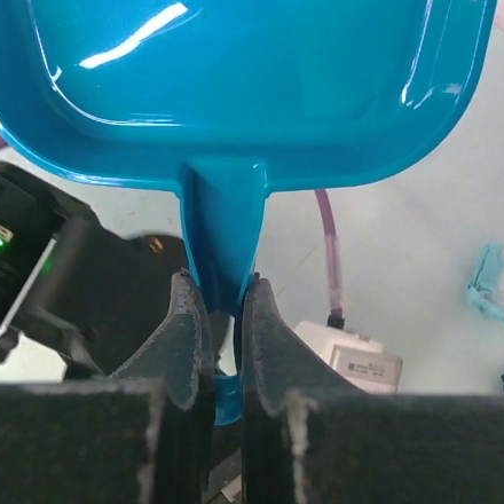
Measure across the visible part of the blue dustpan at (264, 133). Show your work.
Real span ≈ 10.3 cm
Edge pixels: (0, 133), (446, 133)
Span in pixels = 446 − 0 = 446 px
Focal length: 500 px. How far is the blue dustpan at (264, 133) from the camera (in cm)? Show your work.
Depth = focal length × real span ÷ span in pixels = 500 × 10.3 ÷ 446 = 11.5 cm
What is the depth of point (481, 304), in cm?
44.1
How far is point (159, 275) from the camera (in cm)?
24.2
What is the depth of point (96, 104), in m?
0.128
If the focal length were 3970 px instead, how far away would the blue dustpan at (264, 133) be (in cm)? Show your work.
Depth = focal length × real span ÷ span in pixels = 3970 × 10.3 ÷ 446 = 91.7 cm
